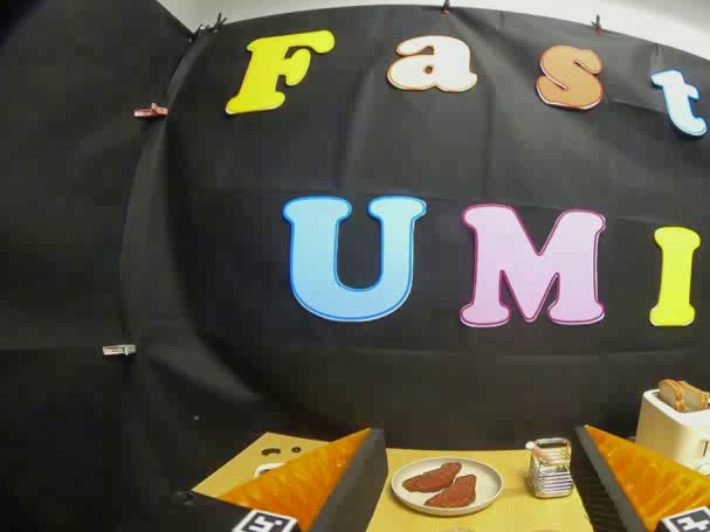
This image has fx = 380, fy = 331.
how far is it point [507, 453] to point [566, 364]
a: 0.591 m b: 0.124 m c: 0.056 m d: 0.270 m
d
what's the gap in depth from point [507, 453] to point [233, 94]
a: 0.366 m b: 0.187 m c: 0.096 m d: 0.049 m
b
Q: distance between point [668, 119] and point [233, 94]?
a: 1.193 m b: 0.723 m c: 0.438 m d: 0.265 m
a
